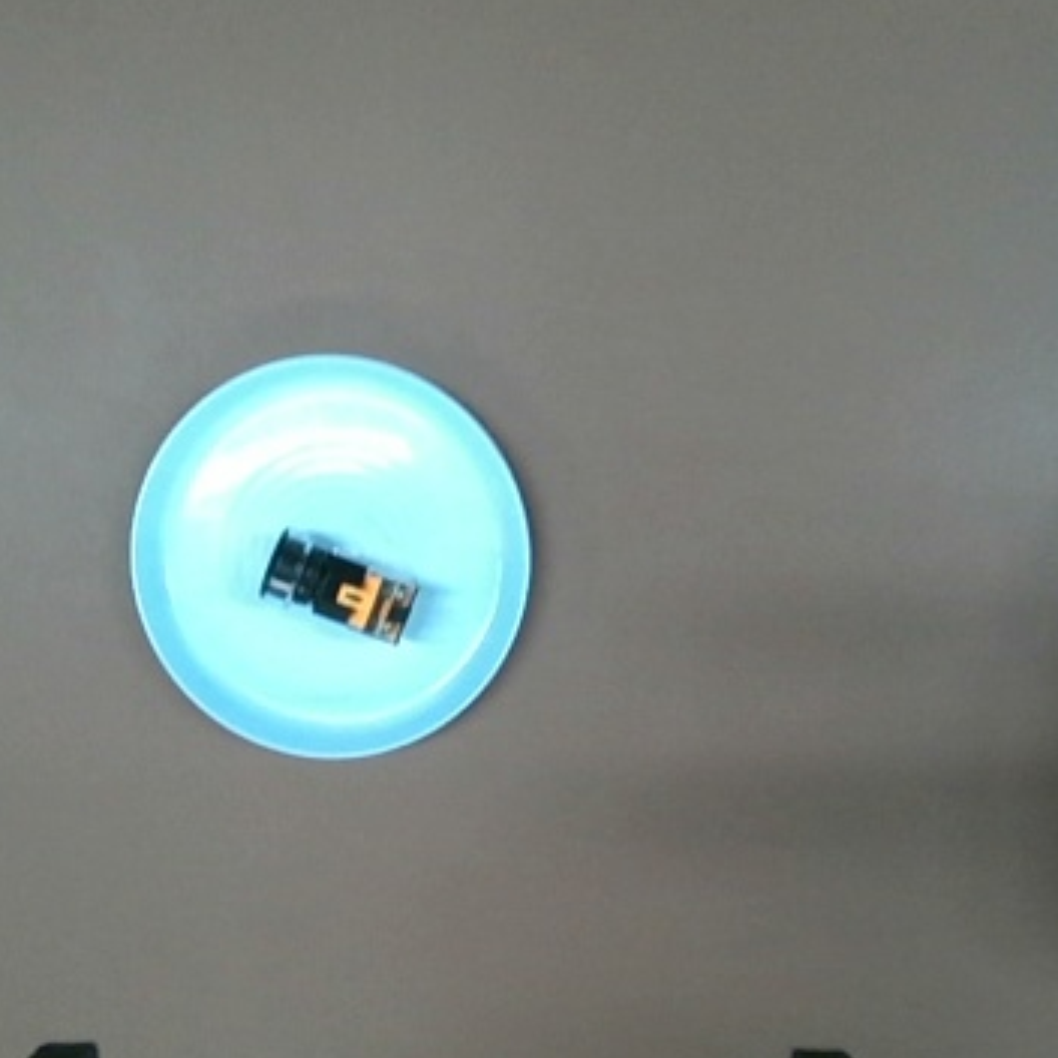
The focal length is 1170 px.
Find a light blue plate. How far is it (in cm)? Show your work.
Position in the image: (350, 452)
Edge pixels: (332, 356), (332, 755)
Size in pixels = 755 - 356 = 399 px
True size ≈ 18.6 cm
Depth = focal length * true size / size in pixels = 1170 * 18.6 / 399 = 54.5 cm
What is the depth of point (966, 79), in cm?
52.2
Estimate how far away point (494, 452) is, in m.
0.533
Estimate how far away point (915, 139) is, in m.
0.526
